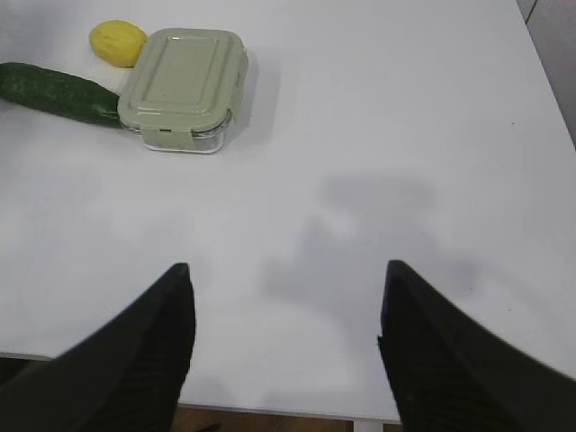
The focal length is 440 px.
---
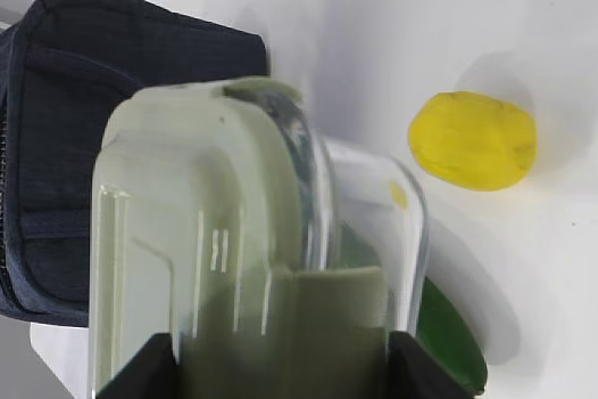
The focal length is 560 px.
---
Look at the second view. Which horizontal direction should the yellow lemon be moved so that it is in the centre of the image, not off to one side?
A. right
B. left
B

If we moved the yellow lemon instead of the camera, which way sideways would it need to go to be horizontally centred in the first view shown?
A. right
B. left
A

